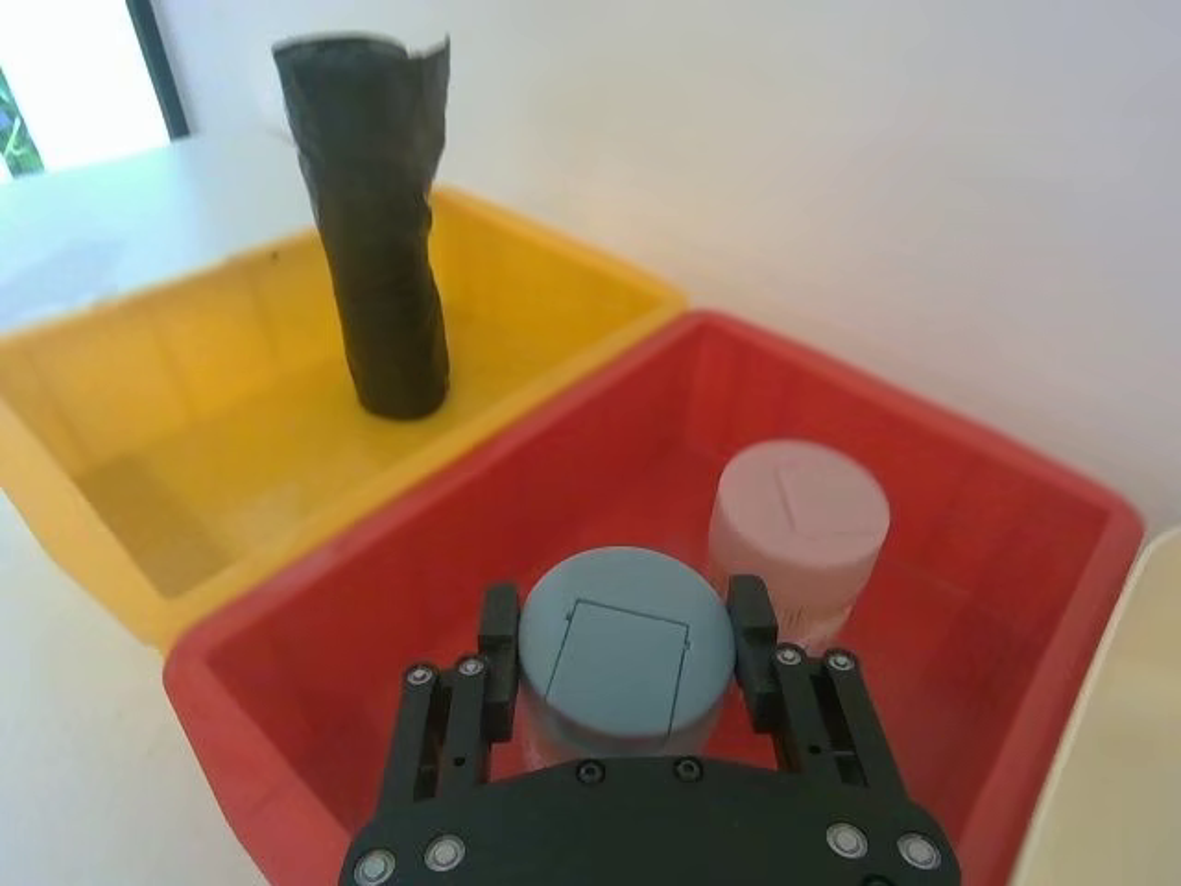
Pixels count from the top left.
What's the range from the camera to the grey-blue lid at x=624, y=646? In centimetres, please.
14.7 centimetres.
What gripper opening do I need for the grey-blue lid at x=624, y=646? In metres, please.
0.043 metres.
